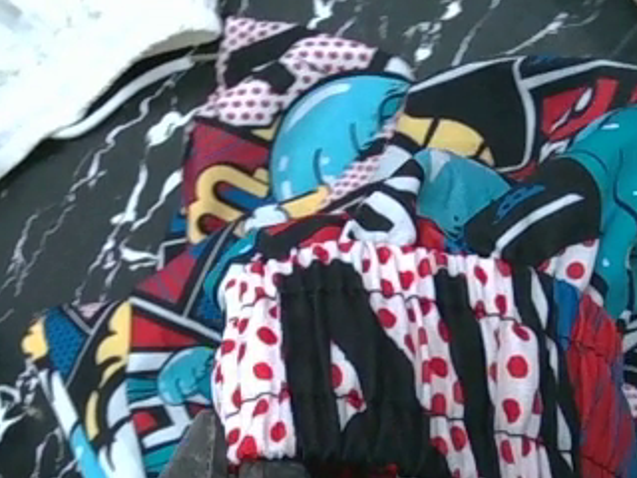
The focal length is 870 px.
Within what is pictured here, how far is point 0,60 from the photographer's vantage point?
1.478ft

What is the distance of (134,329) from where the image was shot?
350mm

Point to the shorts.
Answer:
(476,241)

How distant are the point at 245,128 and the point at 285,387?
268mm

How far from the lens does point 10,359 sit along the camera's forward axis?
42.7 cm

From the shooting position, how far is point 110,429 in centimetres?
35.7

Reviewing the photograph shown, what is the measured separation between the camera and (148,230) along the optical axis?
417 mm

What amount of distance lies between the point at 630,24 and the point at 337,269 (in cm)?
27.3

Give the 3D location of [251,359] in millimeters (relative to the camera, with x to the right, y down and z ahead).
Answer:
(-10, 18, 125)

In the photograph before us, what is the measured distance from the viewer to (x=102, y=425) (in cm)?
35.9

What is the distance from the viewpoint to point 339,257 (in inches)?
5.31

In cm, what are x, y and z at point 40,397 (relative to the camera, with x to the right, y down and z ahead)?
(-13.7, 7.8, 41.4)

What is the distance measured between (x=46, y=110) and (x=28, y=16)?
0.05 m

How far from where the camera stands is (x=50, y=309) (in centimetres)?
38.4

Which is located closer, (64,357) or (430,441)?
(430,441)

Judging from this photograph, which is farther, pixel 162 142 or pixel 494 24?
pixel 162 142

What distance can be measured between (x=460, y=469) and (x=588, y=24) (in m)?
0.28
